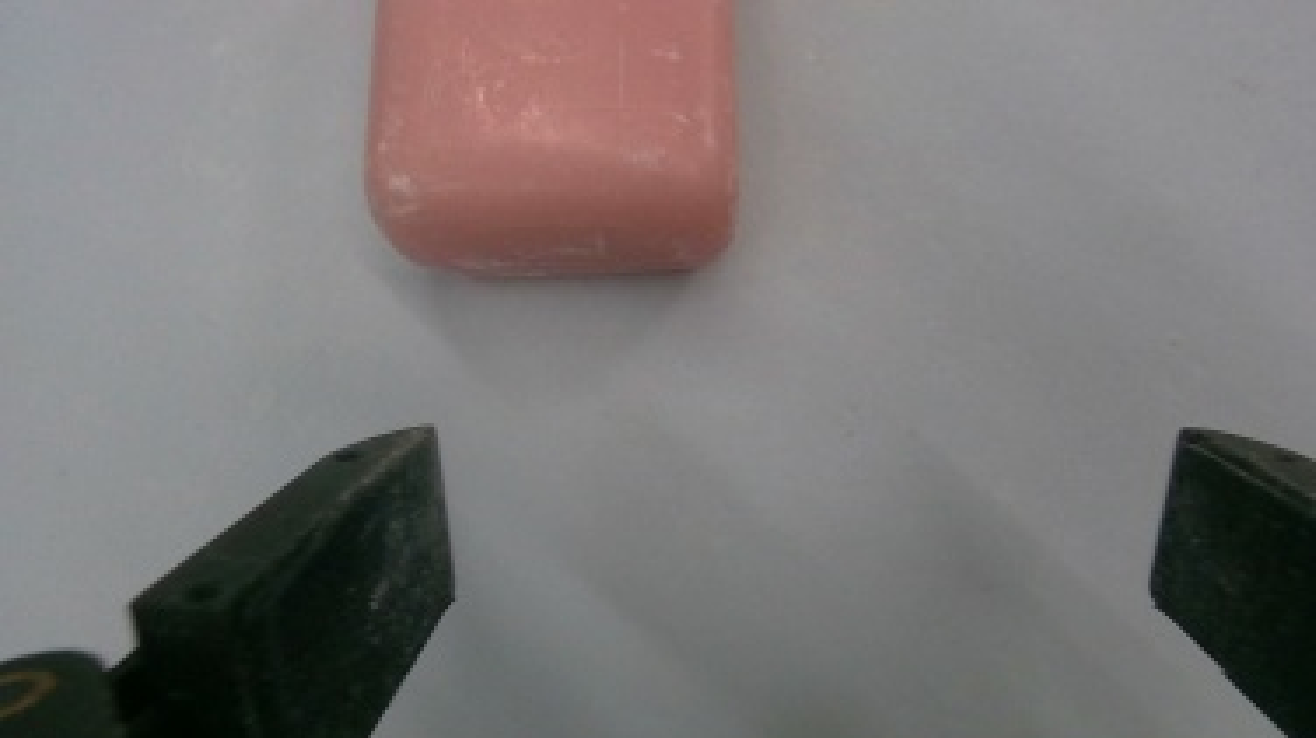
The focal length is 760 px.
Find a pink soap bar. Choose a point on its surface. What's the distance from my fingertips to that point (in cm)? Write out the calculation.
Where the fingertips would meet: at (800, 463), depth ≈ 11.2 cm
Pink soap bar: at (551, 134), depth ≈ 10.1 cm
Ahead = object depth - fingertip depth = 10.1 - 11.2 = -1.1 cm
Right of the fingertips ≈ -3.4 cm
Down from the fingertips ≈ -4.4 cm
Distance = √(ahead² + right² + down²) = √((-1.1)² + (-3.4)² + (-4.4)²) = 5.7 cm
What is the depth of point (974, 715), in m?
0.116
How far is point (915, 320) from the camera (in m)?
0.127
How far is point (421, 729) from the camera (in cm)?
11.3
